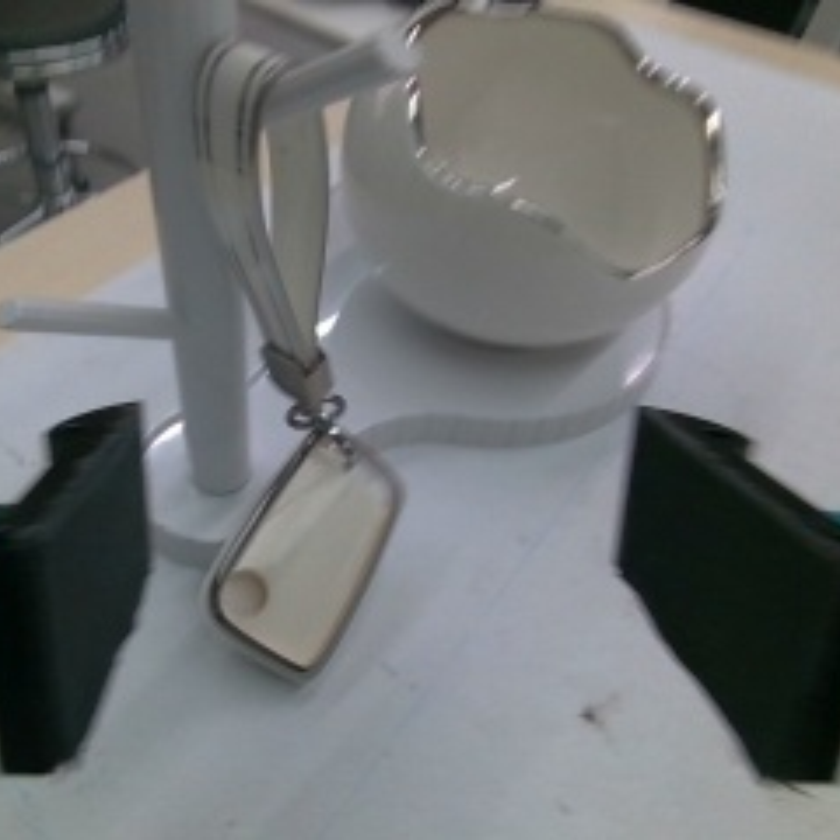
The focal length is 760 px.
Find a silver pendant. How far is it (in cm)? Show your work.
Location: (306, 554)
Edges: (248, 641), (380, 456)
Size in the image = √((380 - 248)² + (641 - 456)²) = 227 px
Physical size ≈ 6.6 cm
Depth = focal length × physical size / size in the image = 760 × 6.6 / 227 = 22.1 cm
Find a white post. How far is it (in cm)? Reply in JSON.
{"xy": [194, 264], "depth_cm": 17.4}
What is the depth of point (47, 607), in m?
0.07
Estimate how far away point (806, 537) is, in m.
0.07
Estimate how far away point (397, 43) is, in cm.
11.1
